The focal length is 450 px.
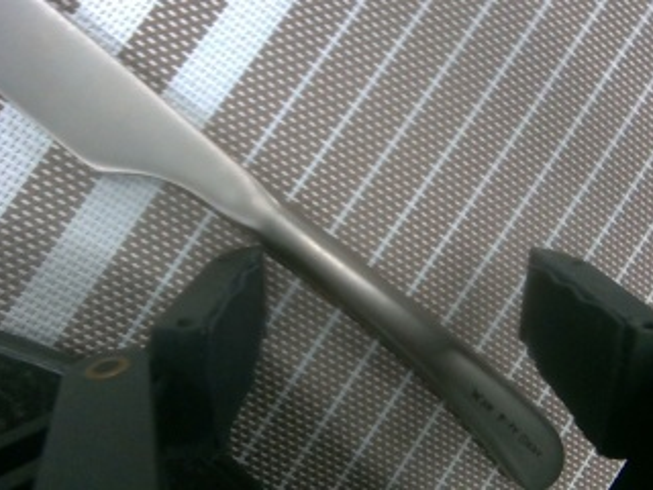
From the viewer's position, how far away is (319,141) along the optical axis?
108 mm

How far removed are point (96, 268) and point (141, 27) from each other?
0.177 feet

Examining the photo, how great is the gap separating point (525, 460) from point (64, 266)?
124 mm

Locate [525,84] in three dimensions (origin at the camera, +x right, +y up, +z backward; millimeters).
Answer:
(53, 43, -115)

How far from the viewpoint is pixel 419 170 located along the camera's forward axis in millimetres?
113

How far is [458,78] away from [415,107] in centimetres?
1.4

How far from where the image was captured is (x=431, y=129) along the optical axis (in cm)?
11.2

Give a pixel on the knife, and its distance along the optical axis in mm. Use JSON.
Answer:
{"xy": [331, 266], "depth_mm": 106}

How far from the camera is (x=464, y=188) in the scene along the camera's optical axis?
115 mm

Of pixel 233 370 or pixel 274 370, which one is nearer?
pixel 233 370

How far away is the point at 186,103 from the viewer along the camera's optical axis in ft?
0.337

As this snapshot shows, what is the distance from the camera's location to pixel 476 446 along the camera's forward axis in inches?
4.73

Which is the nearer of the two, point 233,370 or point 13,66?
point 233,370

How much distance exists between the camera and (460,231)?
0.381 feet

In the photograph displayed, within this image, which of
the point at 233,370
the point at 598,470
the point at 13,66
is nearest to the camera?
the point at 233,370

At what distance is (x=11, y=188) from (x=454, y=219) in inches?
4.02

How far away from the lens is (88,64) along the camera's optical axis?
0.322 ft

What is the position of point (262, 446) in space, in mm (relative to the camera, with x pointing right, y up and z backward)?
(-16, -50, -111)
